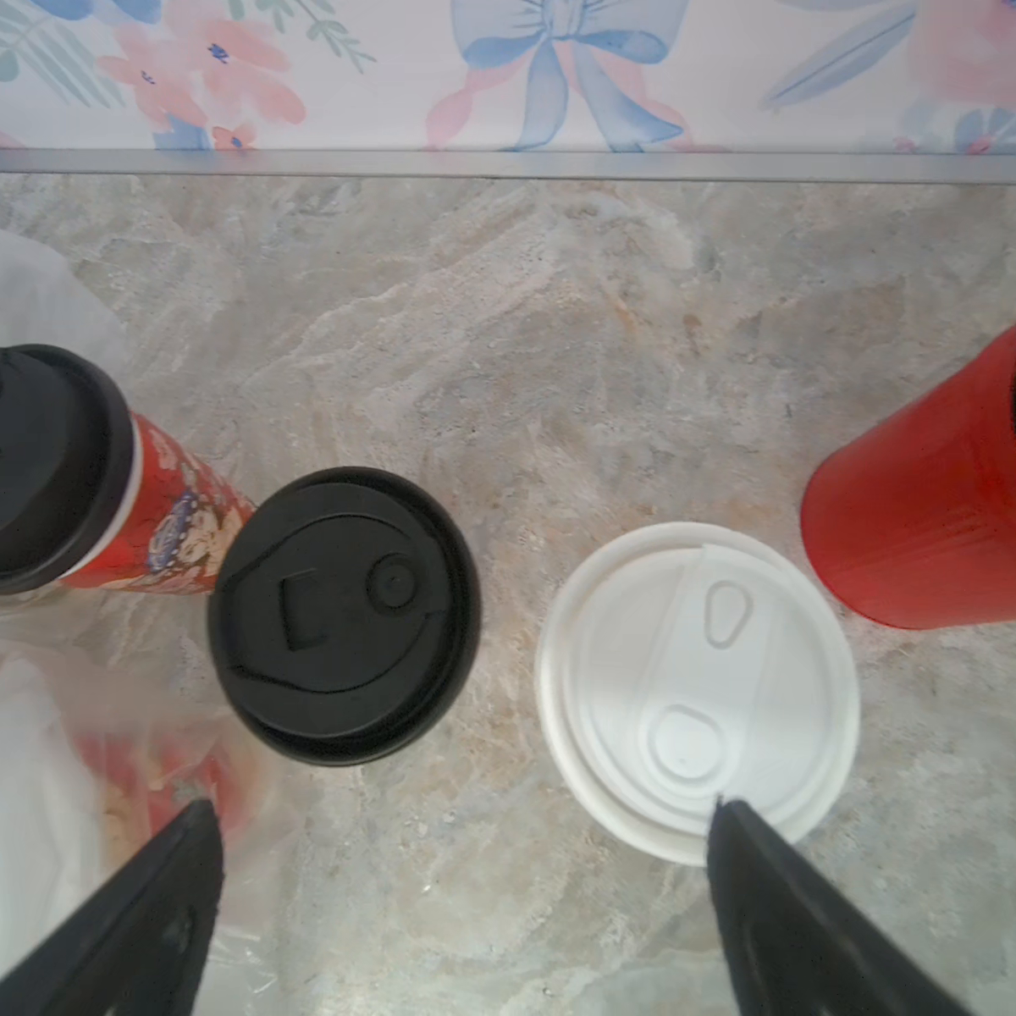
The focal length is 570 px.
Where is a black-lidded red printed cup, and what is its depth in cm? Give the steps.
Pixel: (344, 615)
Endpoints: (237, 535), (454, 699)
Size in the image = √((454 - 237)² + (699 - 535)²) = 272 px
Actual size ≈ 8.5 cm
Distance from the camera = focal length × actual size / size in the image = 570 × 8.5 / 272 = 17.8 cm
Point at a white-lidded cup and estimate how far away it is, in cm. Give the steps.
Pixel: (693, 694)
Endpoints: (541, 731), (850, 650)
Size in the image = √((850 - 541)² + (731 - 650)²) = 319 px
Actual size ≈ 8.8 cm
Distance from the camera = focal length × actual size / size in the image = 570 × 8.8 / 319 = 15.7 cm
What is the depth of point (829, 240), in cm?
38.9
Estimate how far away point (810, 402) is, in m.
0.36
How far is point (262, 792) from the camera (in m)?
0.34
